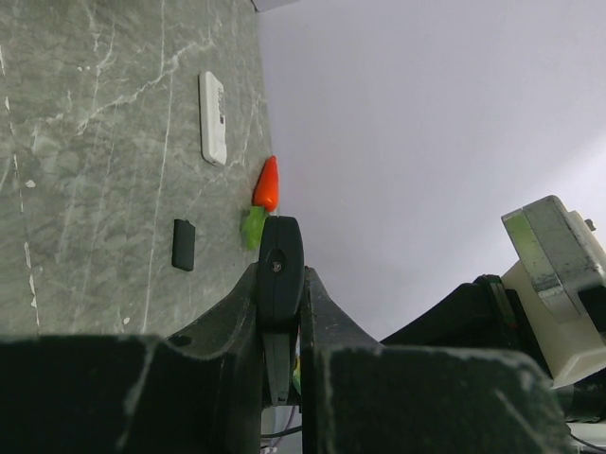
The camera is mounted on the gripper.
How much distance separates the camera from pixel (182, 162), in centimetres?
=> ~46.1 centimeters
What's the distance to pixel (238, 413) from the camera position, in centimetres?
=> ~7.3 centimeters
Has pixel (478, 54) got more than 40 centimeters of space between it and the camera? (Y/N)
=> Y
